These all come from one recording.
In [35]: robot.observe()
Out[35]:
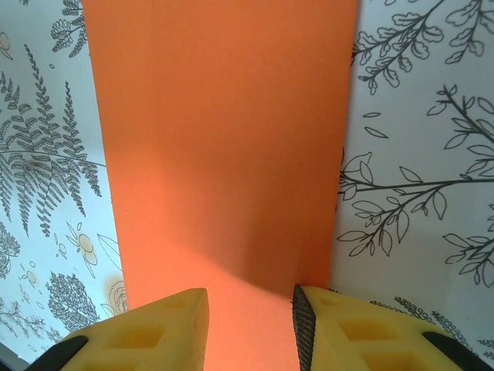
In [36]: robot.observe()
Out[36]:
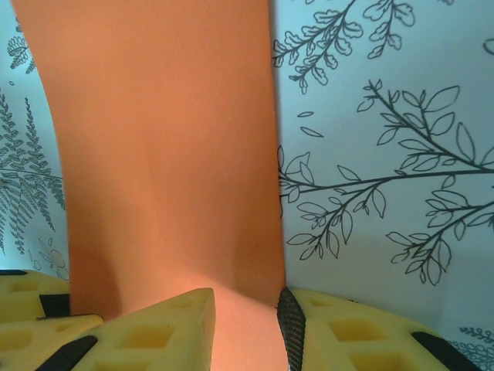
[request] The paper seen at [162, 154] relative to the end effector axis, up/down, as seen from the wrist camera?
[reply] 1.5 in up
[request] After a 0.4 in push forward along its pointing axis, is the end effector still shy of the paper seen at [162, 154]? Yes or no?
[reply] yes
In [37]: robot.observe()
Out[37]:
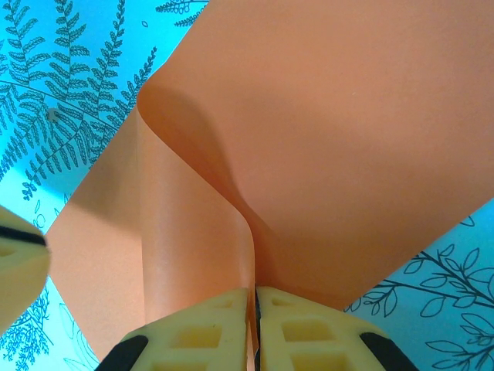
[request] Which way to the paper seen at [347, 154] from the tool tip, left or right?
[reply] right
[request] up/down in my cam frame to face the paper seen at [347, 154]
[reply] up
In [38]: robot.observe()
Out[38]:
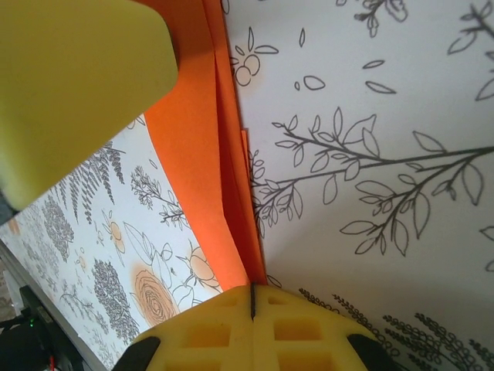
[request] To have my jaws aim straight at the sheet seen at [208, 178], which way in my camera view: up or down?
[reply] up
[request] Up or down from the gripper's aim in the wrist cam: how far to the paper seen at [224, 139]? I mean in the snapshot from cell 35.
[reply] 1.8 in up
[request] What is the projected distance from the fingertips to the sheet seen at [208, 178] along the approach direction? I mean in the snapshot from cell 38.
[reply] 0.6 in
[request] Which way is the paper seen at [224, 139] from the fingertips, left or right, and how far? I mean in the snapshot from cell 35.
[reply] 0.4 in to the left
